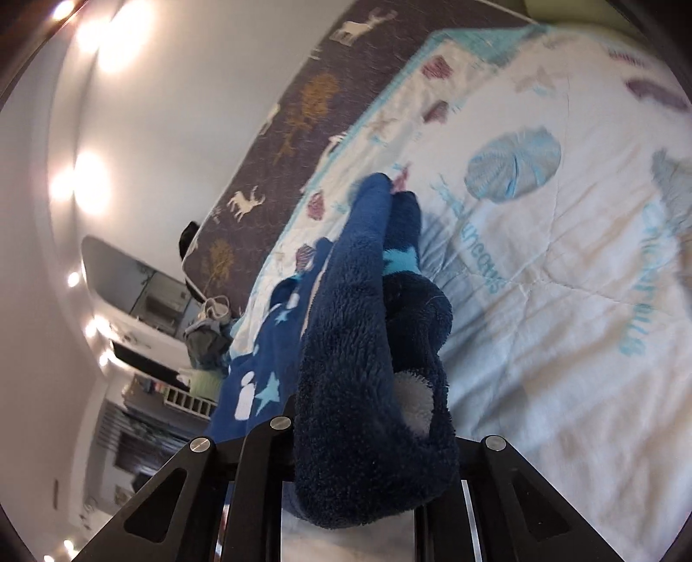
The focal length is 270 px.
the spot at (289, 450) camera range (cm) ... 7
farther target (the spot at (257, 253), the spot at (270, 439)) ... spot at (257, 253)
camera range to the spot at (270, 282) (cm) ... 99
